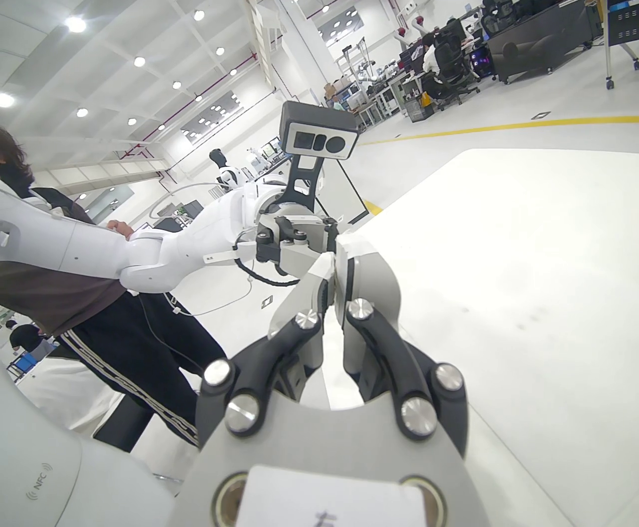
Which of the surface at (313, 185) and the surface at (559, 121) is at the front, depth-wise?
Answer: the surface at (313, 185)
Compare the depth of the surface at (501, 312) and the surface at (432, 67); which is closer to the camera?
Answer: the surface at (501, 312)
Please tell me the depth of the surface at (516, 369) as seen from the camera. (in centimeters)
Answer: ~23.4 cm
